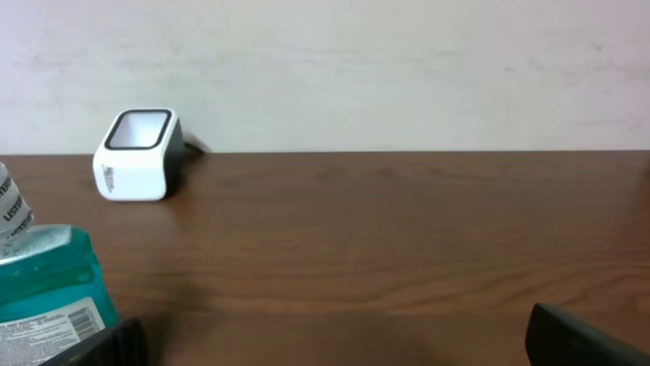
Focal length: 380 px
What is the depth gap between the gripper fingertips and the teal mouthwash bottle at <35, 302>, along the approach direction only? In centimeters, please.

7.8 centimeters

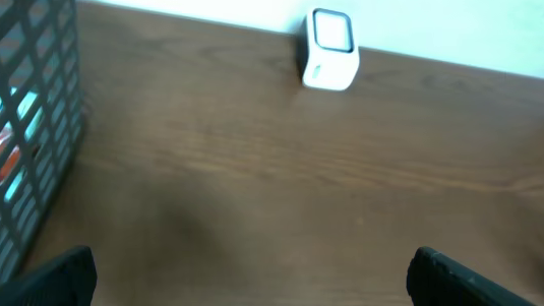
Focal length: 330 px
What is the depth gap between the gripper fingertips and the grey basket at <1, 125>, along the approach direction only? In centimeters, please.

10.4 centimeters

